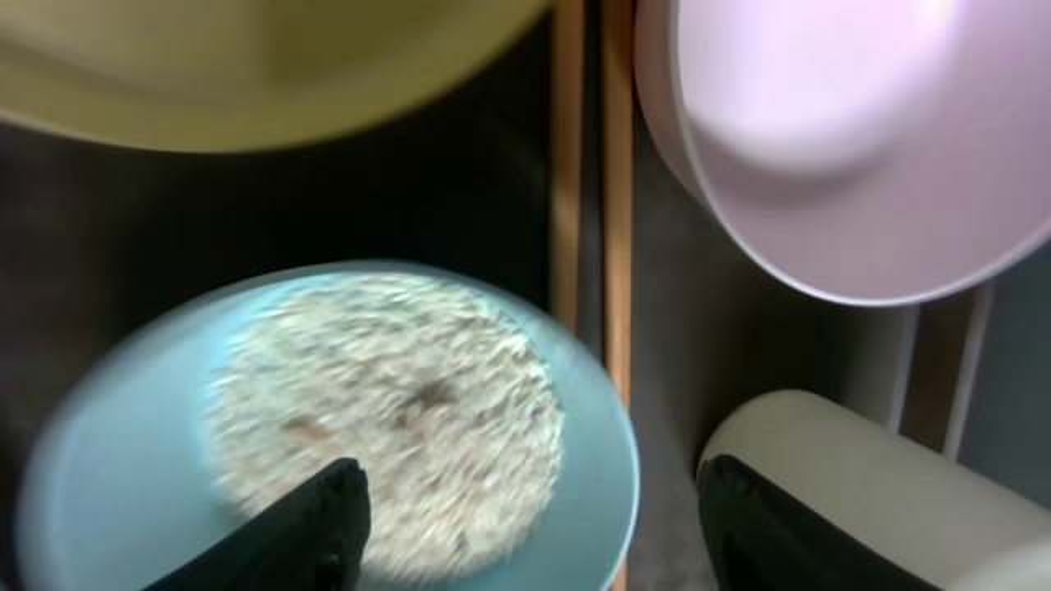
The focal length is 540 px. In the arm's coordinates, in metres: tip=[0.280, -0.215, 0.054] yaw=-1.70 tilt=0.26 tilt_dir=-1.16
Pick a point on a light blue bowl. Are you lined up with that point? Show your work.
Light blue bowl: pixel (122, 514)
Going straight down, the gripper lands at: (480, 355)
Offset right in the picture ≈ -0.087 m
Offset up in the picture ≈ -0.026 m
Picture right, in the arm's axes = (cos(yaw), sin(yaw)) = (cos(-1.70), sin(-1.70)) = (-0.129, -0.992)
Picture up, in the arm's axes = (-sin(yaw), cos(yaw)) = (0.992, -0.129)
Move = offset right × picture right + offset up × picture up = -0.087 × (-0.129, -0.992) + (-0.026) × (0.992, -0.129) = (-0.015, 0.090) m
New position = tip + move = (0.280, -0.215) + (-0.015, 0.090) = (0.265, -0.125) m
Distance to move = √((-0.015)² + 0.090²) = 0.091 m
Lined up (within 0.02 m)? 0.091 ≥ 0.02, so no
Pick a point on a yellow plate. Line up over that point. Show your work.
Yellow plate: pixel (173, 74)
Going straight down, the gripper lands at: (480, 355)
Offset right in the picture ≈ -0.066 m
Offset up in the picture ≈ 0.071 m
Picture right, in the arm's axes = (cos(yaw), sin(yaw)) = (cos(-1.70), sin(-1.70)) = (-0.129, -0.992)
Picture up, in the arm's axes = (-sin(yaw), cos(yaw)) = (0.992, -0.129)
Move = offset right × picture right + offset up × picture up = -0.066 × (-0.129, -0.992) + 0.071 × (0.992, -0.129) = (0.079, 0.056) m
New position = tip + move = (0.280, -0.215) + (0.079, 0.056) = (0.359, -0.159) m
Distance to move = √(0.079² + 0.056²) = 0.097 m
Lined up before moving (within 0.02 m)? 0.097 ≥ 0.02, so no
